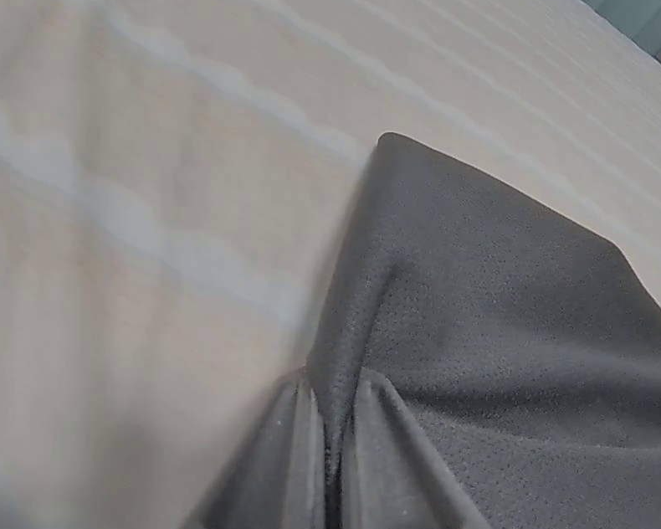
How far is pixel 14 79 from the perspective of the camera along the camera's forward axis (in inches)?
4.40

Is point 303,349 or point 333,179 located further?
point 333,179

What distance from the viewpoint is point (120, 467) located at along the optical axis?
0.286ft

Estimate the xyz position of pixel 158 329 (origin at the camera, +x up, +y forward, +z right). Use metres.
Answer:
(-0.017, 0.105, -0.042)

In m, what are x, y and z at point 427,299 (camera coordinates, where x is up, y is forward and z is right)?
(-0.011, 0.134, 0.029)

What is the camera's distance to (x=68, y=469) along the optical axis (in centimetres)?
8.2

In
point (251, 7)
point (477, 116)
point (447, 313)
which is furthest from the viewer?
point (477, 116)

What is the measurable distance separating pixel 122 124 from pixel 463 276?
0.406ft

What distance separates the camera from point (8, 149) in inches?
4.06

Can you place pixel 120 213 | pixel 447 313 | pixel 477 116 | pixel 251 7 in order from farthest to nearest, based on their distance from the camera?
pixel 477 116, pixel 251 7, pixel 447 313, pixel 120 213

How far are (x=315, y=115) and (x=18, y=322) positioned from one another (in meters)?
0.130

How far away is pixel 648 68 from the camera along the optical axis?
856mm

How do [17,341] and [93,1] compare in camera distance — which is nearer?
[17,341]

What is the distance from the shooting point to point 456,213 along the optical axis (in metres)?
0.159

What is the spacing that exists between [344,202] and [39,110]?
0.106m

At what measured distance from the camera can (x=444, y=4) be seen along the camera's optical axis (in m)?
0.326

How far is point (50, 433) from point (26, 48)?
12.3 cm

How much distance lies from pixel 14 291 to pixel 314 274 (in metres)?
0.082

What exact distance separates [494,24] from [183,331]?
408 mm

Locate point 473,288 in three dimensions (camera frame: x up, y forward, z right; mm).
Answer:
(-9, 147, 48)

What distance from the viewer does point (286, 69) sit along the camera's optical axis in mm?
177

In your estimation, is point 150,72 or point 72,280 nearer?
point 72,280

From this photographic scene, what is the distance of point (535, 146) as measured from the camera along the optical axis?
25.6 cm
